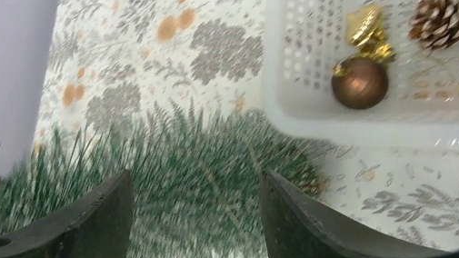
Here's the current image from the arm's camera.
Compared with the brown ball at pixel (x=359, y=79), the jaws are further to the left in the image.
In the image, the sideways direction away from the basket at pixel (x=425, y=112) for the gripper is left.
